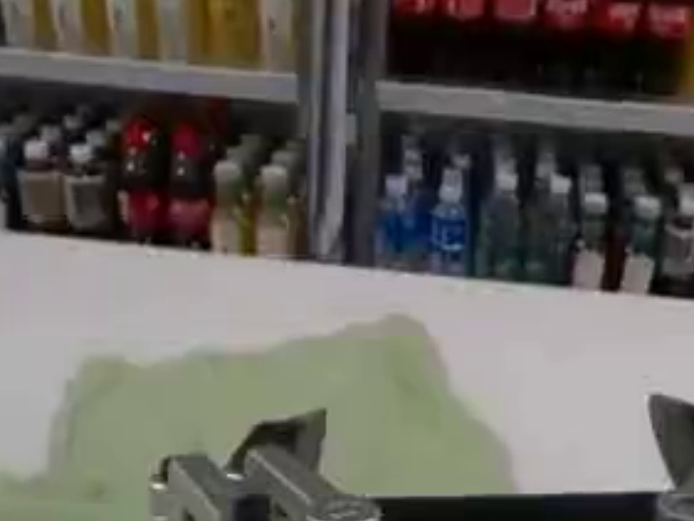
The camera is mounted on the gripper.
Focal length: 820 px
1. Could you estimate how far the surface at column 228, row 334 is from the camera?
44 cm
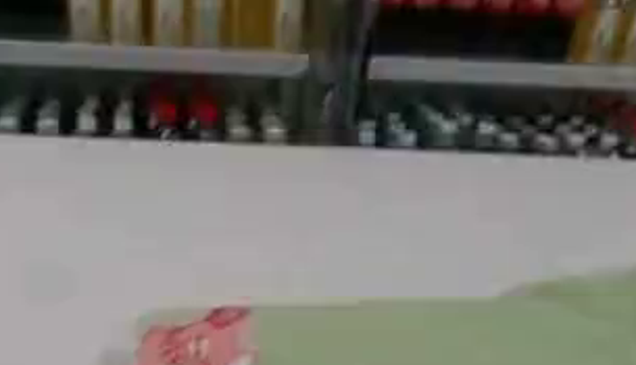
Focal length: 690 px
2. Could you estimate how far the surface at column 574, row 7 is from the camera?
141 cm
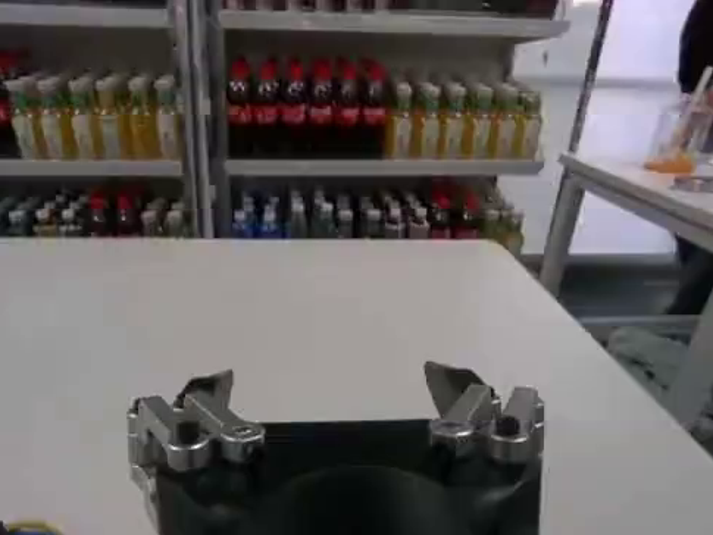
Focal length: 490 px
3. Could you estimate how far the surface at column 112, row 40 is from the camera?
139 cm
